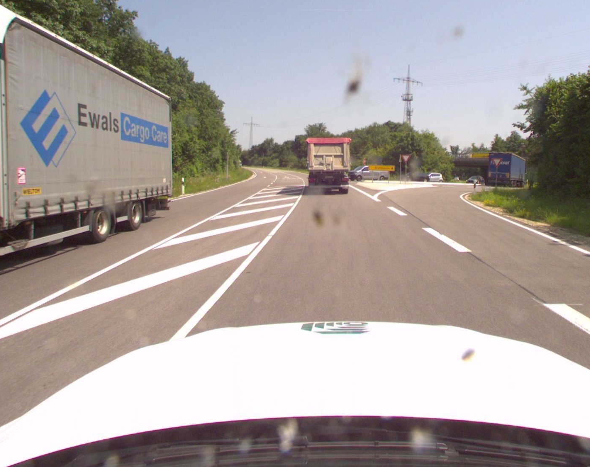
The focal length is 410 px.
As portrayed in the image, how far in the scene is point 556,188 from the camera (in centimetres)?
2221

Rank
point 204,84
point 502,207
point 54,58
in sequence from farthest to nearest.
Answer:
point 204,84 → point 502,207 → point 54,58

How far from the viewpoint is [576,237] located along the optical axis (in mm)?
8982

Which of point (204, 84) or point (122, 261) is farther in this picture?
point (204, 84)

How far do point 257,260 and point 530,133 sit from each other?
2327cm

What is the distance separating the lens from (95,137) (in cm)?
873

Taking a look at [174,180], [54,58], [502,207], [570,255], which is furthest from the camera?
[502,207]

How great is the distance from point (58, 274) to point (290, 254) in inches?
140

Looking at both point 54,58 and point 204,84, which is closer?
point 54,58

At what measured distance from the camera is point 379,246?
813cm

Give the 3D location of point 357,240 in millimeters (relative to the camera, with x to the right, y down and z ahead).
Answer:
(1374, 109, 8826)

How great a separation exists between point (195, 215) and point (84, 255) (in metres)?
6.53

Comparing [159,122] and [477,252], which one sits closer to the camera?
[477,252]

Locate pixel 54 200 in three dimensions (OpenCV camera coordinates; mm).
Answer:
(-4167, -618, 7583)

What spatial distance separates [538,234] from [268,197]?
50.8 ft

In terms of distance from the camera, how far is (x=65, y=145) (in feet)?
25.6

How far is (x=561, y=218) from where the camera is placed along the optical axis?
11.5 meters

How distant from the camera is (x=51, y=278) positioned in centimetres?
637

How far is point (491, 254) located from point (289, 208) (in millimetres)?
9915

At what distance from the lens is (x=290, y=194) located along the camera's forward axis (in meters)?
25.4

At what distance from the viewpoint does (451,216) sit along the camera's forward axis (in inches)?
510

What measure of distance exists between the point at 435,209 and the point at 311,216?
522 centimetres

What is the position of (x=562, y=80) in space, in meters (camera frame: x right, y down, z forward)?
(19.80, -10.99, 27.46)
